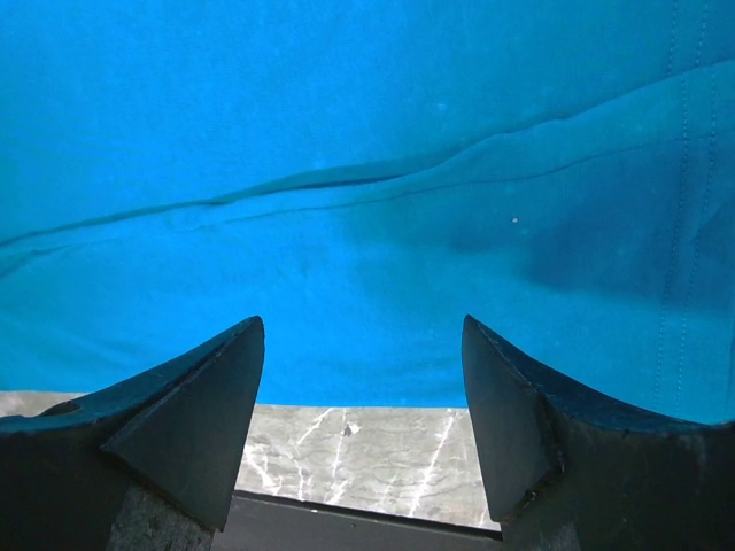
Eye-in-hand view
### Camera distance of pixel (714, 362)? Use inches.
6.4

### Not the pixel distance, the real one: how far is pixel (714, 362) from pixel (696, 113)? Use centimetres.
9.1

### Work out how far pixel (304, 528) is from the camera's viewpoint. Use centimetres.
30.7

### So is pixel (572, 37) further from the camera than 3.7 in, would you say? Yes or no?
Yes.

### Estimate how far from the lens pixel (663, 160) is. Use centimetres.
13.7

